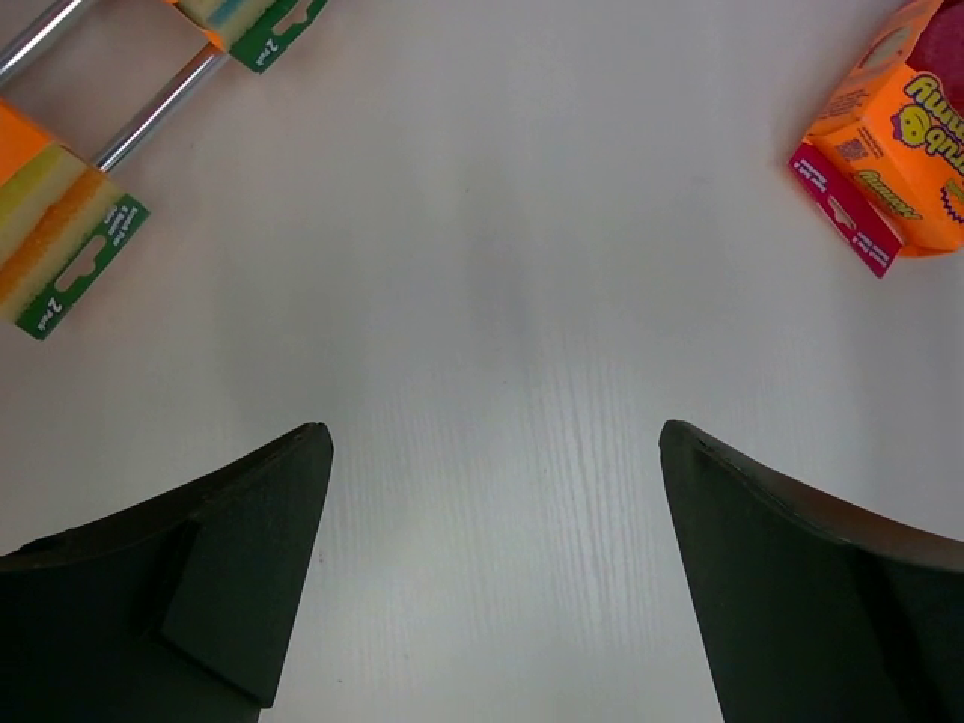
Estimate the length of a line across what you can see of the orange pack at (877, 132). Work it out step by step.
Actual span ≈ 14.5 cm
Edge pixels: (877, 36), (877, 274)
Span in pixels = 274 − 36 = 238 px
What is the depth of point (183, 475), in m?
0.276
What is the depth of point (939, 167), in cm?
32.0
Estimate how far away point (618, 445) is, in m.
0.322
